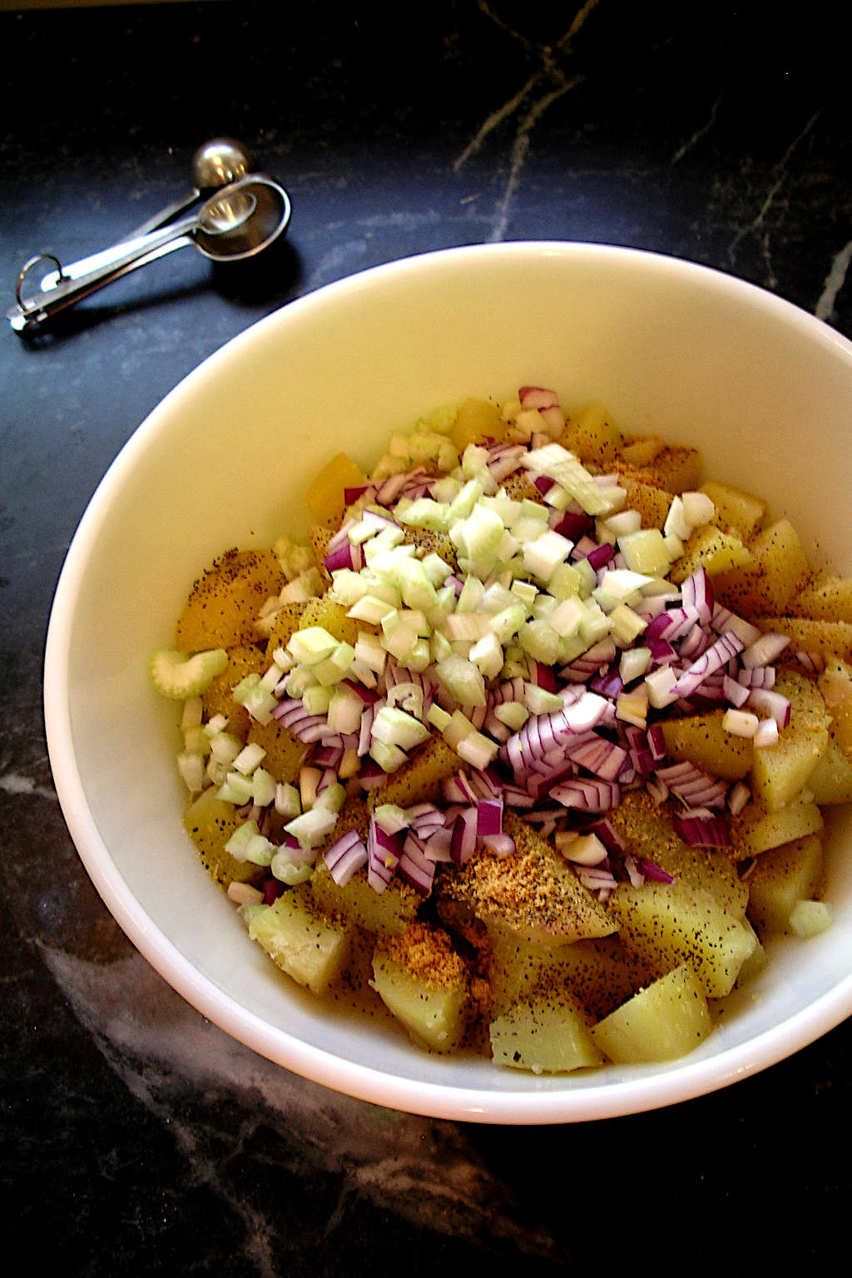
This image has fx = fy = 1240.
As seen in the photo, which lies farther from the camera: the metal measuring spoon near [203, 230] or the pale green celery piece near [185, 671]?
The metal measuring spoon
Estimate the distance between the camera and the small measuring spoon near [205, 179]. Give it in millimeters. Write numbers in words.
Four hundred twenty-seven millimetres
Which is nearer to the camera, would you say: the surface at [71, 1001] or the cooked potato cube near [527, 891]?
The cooked potato cube near [527, 891]
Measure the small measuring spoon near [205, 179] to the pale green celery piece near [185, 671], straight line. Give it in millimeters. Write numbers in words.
One hundred ninety-four millimetres
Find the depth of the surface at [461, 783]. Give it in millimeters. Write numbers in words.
Three hundred one millimetres
